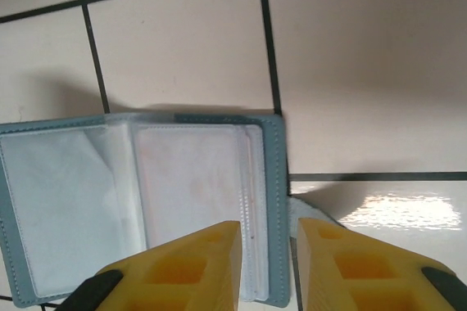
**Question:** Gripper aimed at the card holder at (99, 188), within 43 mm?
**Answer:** no

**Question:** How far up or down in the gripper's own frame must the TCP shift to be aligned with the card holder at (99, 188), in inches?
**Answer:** 1.6 in down.

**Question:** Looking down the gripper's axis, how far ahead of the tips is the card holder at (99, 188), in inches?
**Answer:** Roughly 2.8 in.

